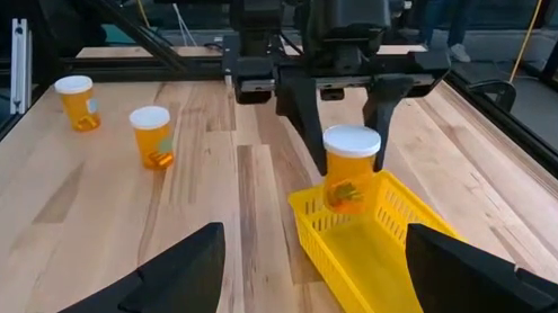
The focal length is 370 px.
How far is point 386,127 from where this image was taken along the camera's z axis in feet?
0.99

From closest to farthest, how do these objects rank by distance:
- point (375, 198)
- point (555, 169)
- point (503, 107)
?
point (375, 198)
point (555, 169)
point (503, 107)

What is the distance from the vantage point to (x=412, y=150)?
510 mm

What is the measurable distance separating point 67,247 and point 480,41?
148.93 inches

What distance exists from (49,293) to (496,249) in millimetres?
422

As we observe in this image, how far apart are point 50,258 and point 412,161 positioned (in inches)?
16.85

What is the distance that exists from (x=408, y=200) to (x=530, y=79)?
3.23 m

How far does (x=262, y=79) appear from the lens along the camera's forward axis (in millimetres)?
292

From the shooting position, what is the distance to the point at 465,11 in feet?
9.25

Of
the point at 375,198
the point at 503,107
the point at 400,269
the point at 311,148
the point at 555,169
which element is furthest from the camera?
the point at 503,107

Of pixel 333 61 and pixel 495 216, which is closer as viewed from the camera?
pixel 333 61

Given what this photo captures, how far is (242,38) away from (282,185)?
332 millimetres

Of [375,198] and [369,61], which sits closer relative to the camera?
[369,61]

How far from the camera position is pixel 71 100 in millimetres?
498

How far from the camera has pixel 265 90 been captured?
30.6cm

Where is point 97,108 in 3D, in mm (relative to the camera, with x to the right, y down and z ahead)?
(-285, -75, 583)

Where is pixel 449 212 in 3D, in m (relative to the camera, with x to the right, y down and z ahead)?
(0.192, 0.063, 0.405)

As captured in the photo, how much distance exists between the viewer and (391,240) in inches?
14.28

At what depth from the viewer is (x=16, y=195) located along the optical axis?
1.344 ft

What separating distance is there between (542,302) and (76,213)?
42.2cm

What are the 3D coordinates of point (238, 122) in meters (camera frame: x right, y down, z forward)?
(-0.061, -0.051, 0.559)

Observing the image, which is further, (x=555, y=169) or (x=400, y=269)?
(x=555, y=169)

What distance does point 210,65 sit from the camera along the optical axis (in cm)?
70.1
